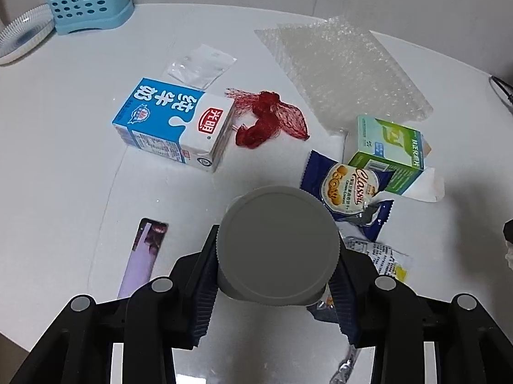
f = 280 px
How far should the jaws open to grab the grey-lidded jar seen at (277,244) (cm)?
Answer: 3.6
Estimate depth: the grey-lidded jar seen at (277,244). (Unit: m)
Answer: 0.079
